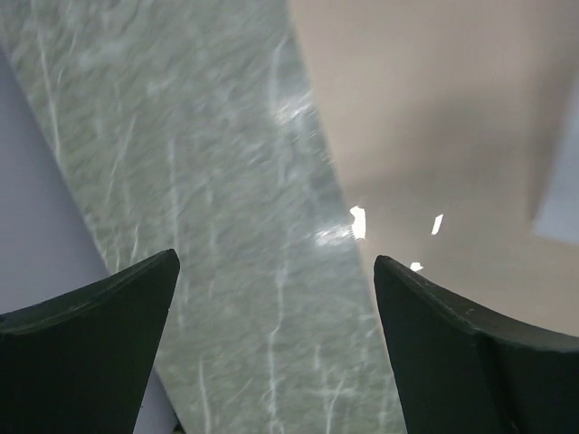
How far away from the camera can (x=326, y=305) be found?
0.302 m

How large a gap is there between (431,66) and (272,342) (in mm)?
261

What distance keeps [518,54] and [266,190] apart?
0.190 m

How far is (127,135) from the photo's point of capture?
31.0cm

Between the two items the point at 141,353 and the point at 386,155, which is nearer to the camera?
the point at 141,353

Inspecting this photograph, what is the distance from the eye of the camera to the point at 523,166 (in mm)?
227

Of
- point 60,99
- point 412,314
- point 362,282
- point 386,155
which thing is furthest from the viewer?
point 60,99

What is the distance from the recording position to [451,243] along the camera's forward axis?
255 millimetres

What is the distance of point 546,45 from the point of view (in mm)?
206

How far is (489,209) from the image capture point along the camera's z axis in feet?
0.791

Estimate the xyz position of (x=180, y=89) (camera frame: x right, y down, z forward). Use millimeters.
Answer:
(-86, -104, 282)

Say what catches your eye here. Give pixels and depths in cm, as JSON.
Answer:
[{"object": "folder", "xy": [425, 136], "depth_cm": 23.9}]

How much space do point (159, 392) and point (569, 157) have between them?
1.449 ft

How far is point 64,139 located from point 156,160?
10.3cm

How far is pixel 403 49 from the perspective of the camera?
0.228 m

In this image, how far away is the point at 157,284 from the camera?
0.420 ft

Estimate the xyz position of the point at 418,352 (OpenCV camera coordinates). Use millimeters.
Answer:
(36, 37, 98)

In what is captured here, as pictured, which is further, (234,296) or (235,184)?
(234,296)
